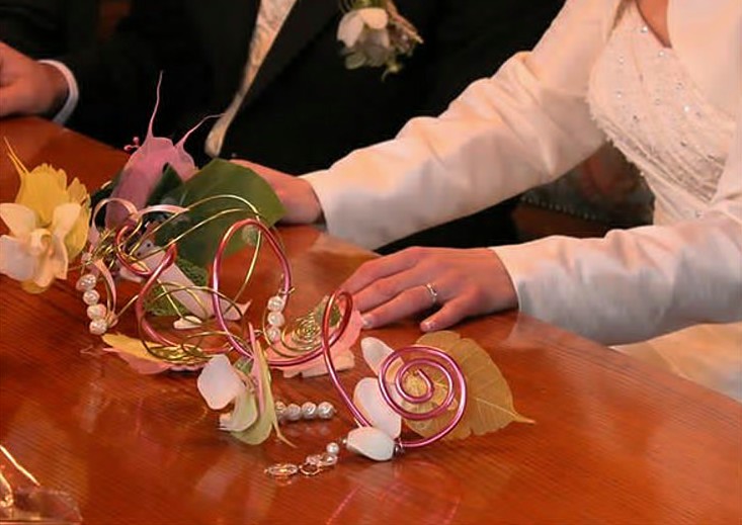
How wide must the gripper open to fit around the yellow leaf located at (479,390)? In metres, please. 0.09
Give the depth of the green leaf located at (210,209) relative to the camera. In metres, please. 2.04
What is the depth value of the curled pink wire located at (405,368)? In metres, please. 1.81
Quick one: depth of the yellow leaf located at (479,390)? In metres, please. 1.84
